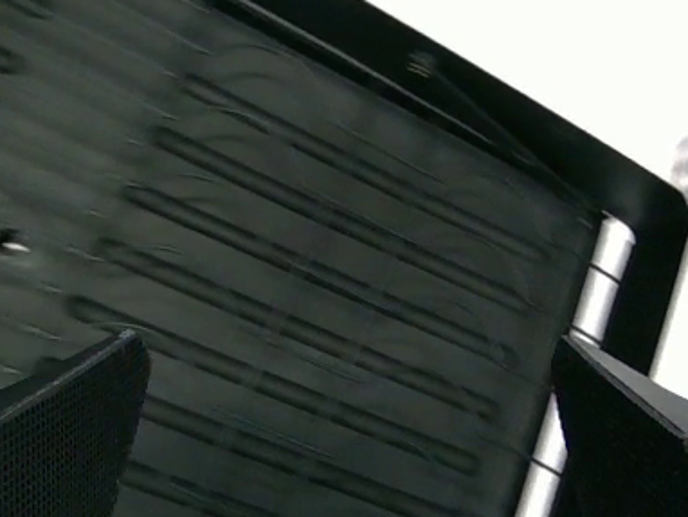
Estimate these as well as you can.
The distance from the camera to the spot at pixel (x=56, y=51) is 0.34 metres.
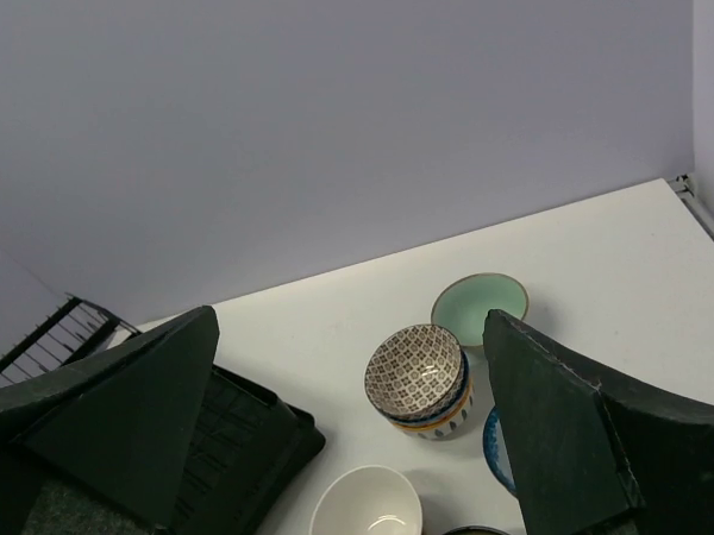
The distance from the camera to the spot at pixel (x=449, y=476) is 0.50 metres.
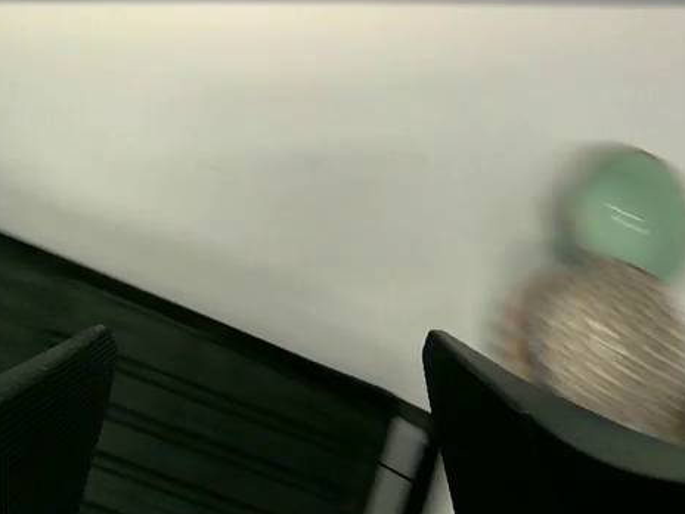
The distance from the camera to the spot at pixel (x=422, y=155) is 0.49 metres.
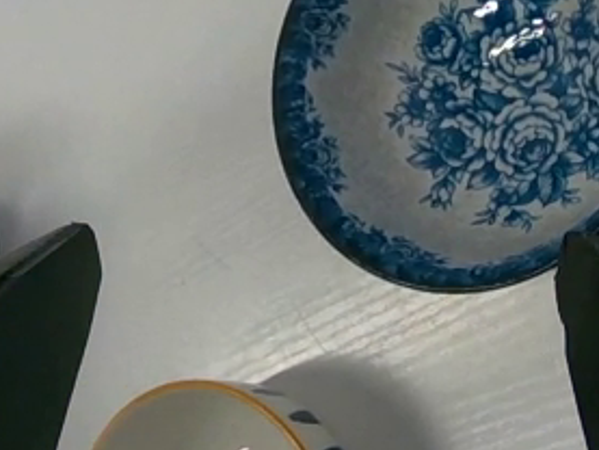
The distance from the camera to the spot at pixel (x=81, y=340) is 0.15 metres.
